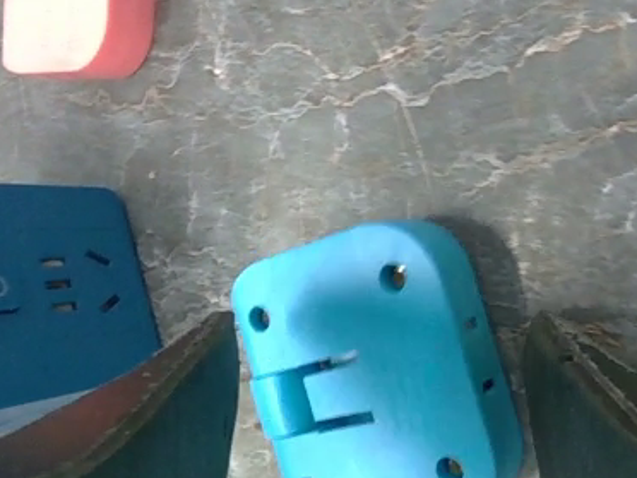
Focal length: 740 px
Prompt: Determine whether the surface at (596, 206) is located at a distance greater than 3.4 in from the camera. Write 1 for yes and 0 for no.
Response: 1

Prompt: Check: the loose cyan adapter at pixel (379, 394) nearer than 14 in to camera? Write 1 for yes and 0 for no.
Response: 1

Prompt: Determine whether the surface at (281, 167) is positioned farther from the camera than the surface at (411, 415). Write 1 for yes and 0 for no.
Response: 1

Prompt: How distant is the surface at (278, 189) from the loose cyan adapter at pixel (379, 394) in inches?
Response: 2.5

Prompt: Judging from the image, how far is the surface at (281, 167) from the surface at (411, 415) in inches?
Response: 3.0

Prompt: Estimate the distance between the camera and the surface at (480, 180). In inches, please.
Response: 6.2

